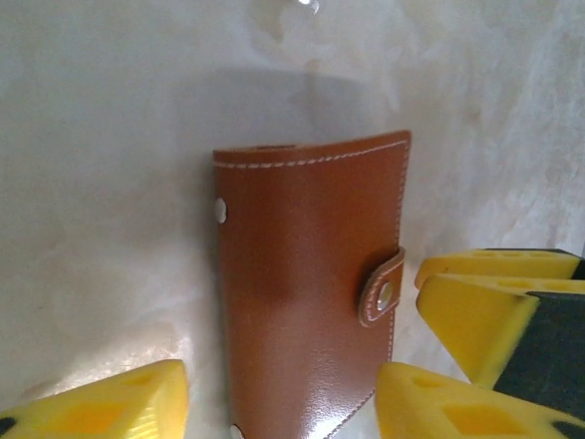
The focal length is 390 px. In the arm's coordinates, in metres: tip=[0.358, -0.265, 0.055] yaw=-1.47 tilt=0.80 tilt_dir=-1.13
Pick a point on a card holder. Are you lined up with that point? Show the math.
Card holder: pixel (305, 284)
Going straight down, the gripper lands at: (197, 329)
Error right in the image ≈ 0.020 m
Error up in the image ≈ 0.016 m
Image right, in the arm's axes = (cos(yaw), sin(yaw)) = (cos(-1.47), sin(-1.47)) = (0.101, -0.995)
Image up, in the arm's axes = (-sin(yaw), cos(yaw)) = (0.995, 0.101)
Move = error right × image right + error up × image up = 0.020 × (0.101, -0.995) + 0.016 × (0.995, 0.101) = (0.018, -0.018) m
Target = tip + move = (0.358, -0.265) + (0.018, -0.018) = (0.376, -0.283) m
Distance to move = √(0.018² + (-0.018)²) = 0.025 m
Lined up (within 0.02 m)? 0.025 ≥ 0.02, so no
